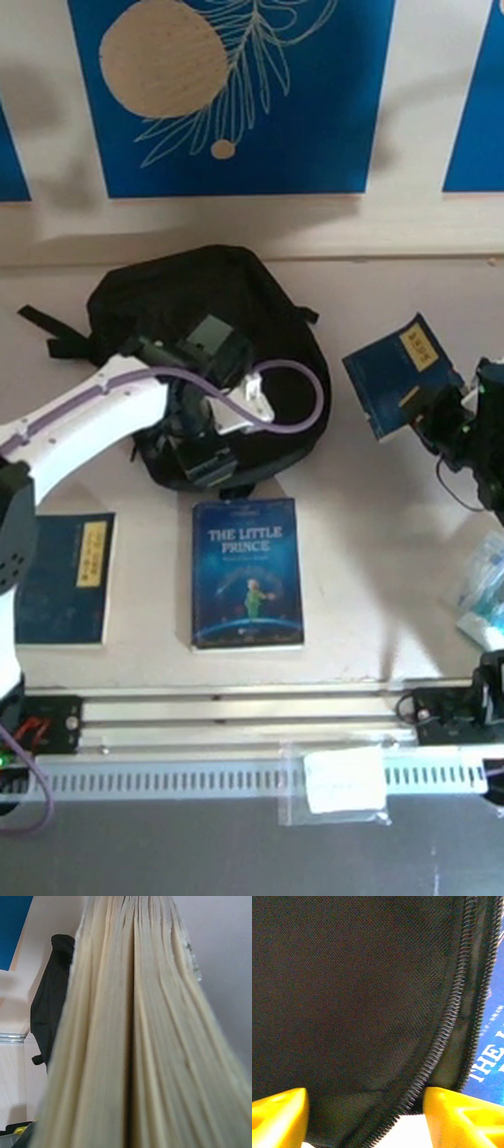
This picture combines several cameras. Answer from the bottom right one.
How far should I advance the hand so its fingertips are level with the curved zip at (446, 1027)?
7 millimetres.
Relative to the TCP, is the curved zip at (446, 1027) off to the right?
Yep.
